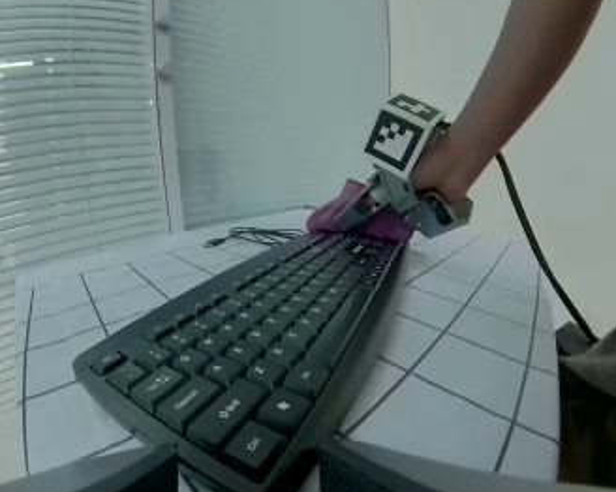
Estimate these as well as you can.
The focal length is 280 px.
Less than 1400 millimeters from the camera: is that where the spot at pixel [233, 201] is? Yes or no? -> yes
Less than 200 millimeters from the camera: is that where the spot at pixel [15, 121] is? Yes or no? -> no
Less than 280 millimeters from the camera: is that where the spot at pixel [485, 260] is? Yes or no? -> no
Less than 300 millimeters from the camera: is that where the spot at pixel [286, 331] is? Yes or no? -> yes
